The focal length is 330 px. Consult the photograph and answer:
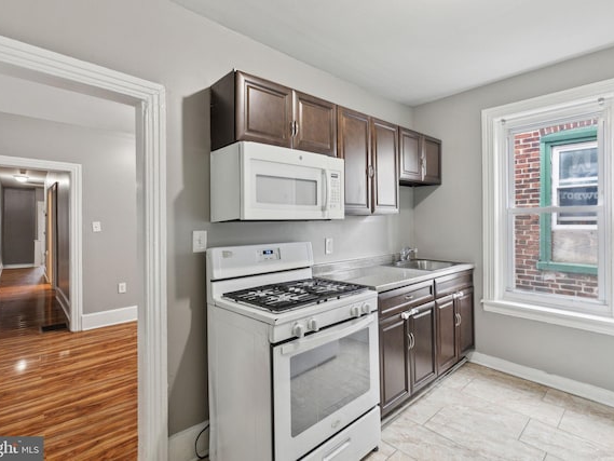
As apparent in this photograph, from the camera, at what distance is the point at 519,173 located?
2.93m

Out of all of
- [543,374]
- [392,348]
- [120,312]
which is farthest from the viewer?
[120,312]

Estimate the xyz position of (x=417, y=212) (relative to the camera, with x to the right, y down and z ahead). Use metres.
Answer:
(1.18, -0.20, 3.53)

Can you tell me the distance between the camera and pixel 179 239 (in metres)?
1.88

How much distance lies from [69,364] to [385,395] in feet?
9.55

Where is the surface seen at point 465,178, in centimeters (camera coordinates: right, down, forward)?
(151, -49, 313)

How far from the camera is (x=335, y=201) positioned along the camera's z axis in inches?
83.3

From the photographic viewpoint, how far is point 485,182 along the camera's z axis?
2.96 m

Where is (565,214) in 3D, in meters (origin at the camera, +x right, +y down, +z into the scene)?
(2.13, -0.13, 2.68)

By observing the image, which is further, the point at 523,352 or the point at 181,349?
the point at 523,352

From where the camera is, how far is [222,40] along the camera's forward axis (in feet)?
6.90

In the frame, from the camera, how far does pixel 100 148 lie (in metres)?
4.32

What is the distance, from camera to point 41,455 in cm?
186

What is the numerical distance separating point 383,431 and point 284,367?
3.61 ft

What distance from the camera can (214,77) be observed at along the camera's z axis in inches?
81.0

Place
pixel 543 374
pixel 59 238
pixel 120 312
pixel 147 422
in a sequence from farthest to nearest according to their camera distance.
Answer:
pixel 59 238 → pixel 120 312 → pixel 543 374 → pixel 147 422

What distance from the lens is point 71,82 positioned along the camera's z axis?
1568 mm

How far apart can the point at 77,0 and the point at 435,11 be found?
1875mm

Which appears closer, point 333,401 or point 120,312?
point 333,401

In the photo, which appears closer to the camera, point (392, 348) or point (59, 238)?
point (392, 348)

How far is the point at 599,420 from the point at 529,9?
8.66 feet

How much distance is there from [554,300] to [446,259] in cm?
92

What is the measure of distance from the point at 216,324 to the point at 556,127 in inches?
121
